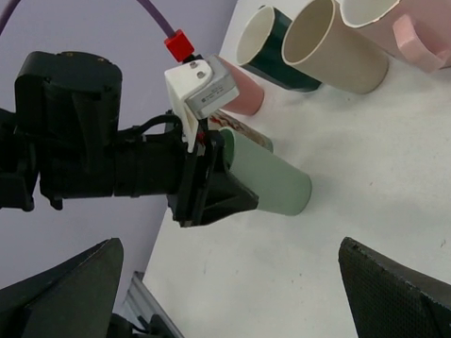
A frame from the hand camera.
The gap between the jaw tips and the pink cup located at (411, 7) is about 0.25 m.
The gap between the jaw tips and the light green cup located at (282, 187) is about 0.30 m.
